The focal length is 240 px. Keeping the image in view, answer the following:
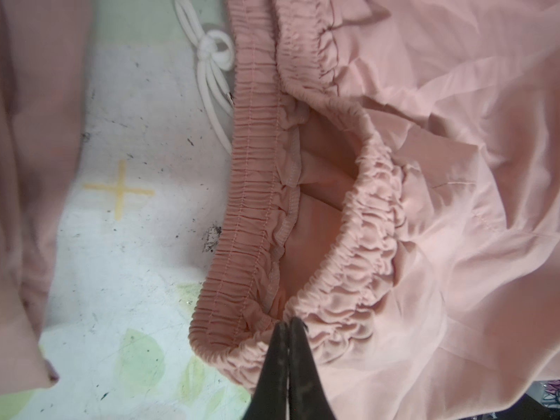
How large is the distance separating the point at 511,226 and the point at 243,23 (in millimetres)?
261

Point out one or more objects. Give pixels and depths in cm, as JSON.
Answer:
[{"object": "yellow cross", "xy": [120, 189], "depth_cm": 13.8}]

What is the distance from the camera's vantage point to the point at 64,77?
0.355 feet

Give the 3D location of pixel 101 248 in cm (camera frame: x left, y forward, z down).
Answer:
(10.3, 14.1, 2.1)

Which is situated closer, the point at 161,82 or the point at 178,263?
the point at 161,82

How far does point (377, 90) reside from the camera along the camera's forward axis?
0.500ft

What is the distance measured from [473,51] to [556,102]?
101 millimetres

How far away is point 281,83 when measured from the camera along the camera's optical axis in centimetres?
14.4

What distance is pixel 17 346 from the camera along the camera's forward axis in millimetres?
107

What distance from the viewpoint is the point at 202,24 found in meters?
0.135

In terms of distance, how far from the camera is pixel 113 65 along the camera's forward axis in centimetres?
12.5

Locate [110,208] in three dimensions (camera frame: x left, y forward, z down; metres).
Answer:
(0.096, 0.139, -0.001)

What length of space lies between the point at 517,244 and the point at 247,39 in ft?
0.906

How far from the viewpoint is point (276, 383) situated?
0.066 meters

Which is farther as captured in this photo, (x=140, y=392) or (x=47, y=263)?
(x=140, y=392)

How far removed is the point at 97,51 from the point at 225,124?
0.070m

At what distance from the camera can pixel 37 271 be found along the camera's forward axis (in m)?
0.126

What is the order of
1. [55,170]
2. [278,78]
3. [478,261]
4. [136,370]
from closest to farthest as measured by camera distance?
[55,170], [278,78], [136,370], [478,261]
